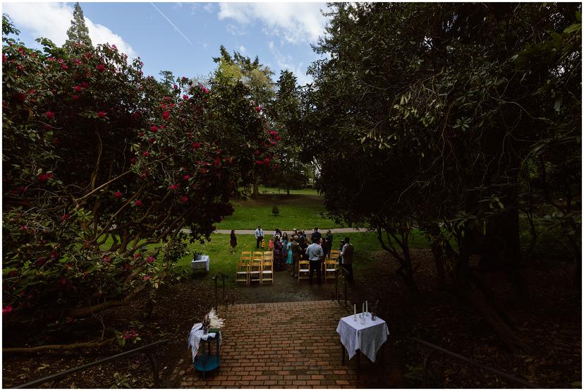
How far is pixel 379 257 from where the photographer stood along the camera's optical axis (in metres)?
14.3

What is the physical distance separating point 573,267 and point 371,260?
23.6 ft

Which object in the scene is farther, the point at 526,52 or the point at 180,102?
the point at 180,102

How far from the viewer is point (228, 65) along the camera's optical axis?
26406 mm

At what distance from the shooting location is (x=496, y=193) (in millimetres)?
3994

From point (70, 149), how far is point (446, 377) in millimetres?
9062

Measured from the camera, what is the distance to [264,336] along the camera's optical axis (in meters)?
6.57

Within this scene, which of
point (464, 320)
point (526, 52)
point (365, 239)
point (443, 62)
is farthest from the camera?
point (365, 239)

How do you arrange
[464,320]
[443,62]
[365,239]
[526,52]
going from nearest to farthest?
[526,52], [443,62], [464,320], [365,239]

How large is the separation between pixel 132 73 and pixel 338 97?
491 centimetres

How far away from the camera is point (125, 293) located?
666 centimetres

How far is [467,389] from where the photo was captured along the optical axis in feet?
13.1

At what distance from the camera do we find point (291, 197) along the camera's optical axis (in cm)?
3819

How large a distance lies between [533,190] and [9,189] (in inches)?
330

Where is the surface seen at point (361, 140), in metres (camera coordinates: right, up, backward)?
(1.23, 0.98, -5.01)

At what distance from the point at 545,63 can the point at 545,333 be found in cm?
493

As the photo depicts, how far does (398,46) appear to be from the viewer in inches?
225

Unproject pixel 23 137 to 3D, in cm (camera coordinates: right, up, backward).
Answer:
(-453, 97, -477)

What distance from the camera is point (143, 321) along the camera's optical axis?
7.41 metres

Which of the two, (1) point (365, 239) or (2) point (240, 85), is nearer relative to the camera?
(2) point (240, 85)

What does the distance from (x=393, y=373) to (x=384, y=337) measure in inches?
23.4

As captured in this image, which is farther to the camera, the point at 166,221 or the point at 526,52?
the point at 166,221

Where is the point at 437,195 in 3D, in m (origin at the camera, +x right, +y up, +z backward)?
(2.60, -0.01, -5.04)
